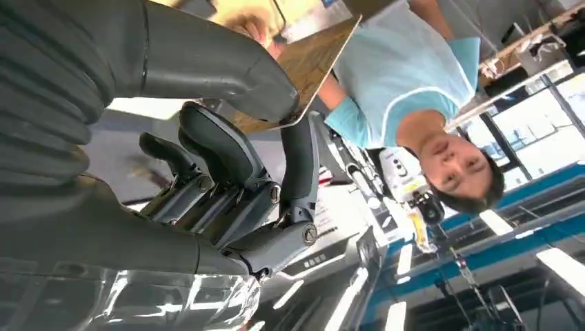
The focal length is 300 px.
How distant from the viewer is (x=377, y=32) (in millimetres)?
831

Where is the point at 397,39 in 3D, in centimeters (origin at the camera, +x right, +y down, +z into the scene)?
(28.7, -35.2, 81.4)

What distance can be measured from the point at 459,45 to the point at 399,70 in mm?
182

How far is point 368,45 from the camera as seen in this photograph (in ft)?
2.758

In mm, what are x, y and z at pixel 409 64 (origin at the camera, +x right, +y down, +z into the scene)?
(312, -277, 797)

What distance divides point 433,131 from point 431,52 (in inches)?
8.45

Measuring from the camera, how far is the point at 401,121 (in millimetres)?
832

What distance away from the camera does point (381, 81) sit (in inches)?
32.38

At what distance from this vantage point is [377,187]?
6.677ft

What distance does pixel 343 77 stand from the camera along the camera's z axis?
902mm

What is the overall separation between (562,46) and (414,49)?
4.056ft

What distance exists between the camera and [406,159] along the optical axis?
1892 mm

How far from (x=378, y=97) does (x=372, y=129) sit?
0.094 m

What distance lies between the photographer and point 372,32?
2.742 feet

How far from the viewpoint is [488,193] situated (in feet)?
2.417

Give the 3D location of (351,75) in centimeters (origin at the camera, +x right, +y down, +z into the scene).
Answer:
(17.1, -26.9, 87.0)

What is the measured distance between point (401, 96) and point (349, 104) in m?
0.143

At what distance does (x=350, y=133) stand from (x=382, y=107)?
0.385 ft
